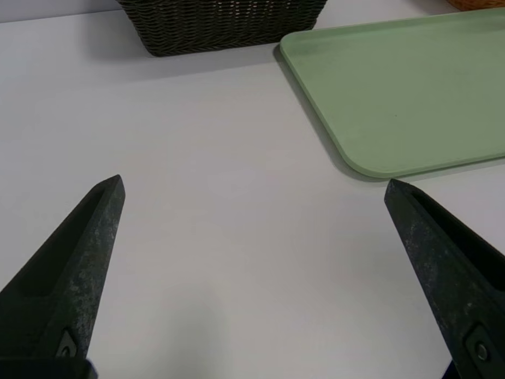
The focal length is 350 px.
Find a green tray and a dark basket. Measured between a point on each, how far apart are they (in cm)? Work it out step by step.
Green tray: pixel (445, 90), depth: about 40.2 cm
Dark basket: pixel (183, 26), depth: about 43.1 cm
Gap across the image: about 31.8 cm
Depth gap = 43.1 - 40.2 = 2.9 cm
Distance = sqrt(gap across the image^2 + depth gap^2) = sqrt(31.8^2 + 2.9^2) = 31.9 cm
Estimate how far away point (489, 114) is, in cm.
37.3
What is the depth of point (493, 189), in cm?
31.3
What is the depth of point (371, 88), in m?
0.410
